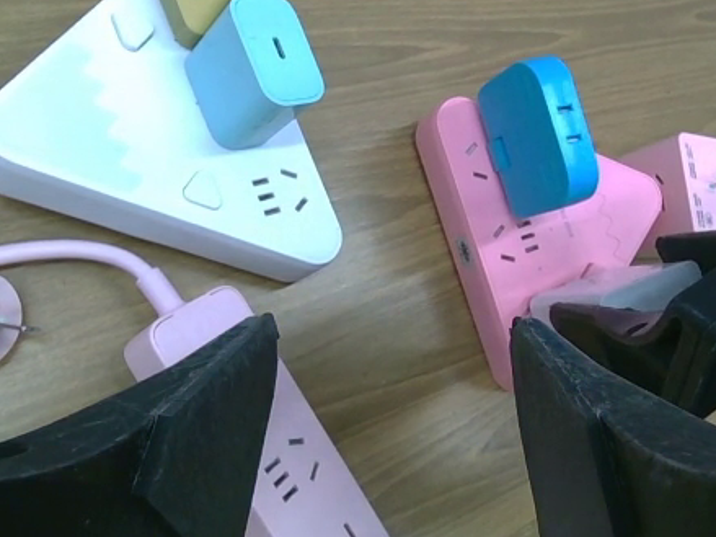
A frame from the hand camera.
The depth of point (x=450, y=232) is 32 cm.
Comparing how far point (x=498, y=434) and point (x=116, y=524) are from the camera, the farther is point (x=498, y=434).
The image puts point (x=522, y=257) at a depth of 30 cm.
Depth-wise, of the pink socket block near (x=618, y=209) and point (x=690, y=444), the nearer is point (x=690, y=444).
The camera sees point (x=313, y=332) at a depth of 29 cm.
